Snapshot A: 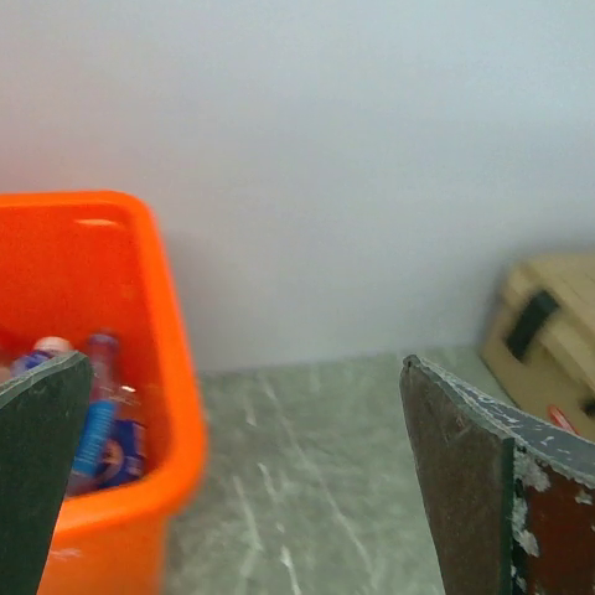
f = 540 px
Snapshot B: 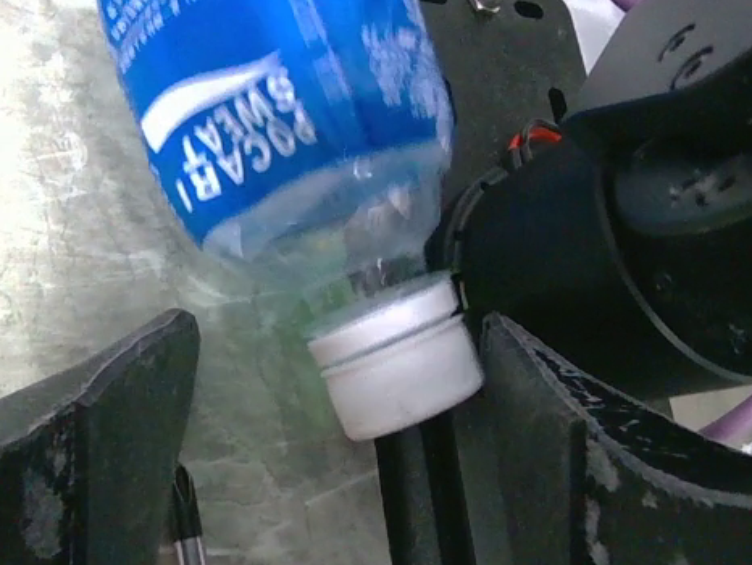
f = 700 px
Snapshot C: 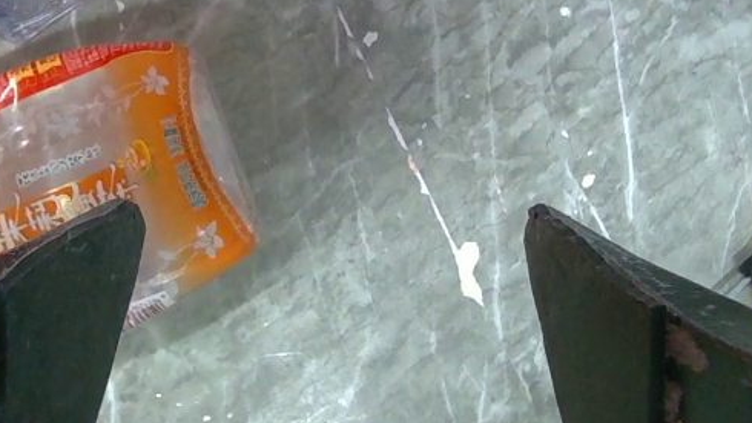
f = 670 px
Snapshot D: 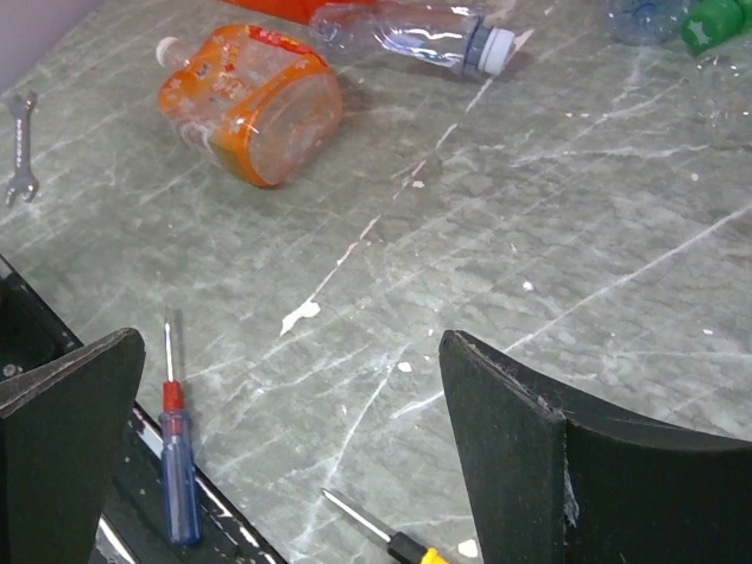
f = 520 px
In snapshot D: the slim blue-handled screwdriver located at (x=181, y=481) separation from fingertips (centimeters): 21.6
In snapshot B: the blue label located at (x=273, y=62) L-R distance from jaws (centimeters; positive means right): -1.0
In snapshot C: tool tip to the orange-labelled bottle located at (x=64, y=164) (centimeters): 17.3
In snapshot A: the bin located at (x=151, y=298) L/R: left
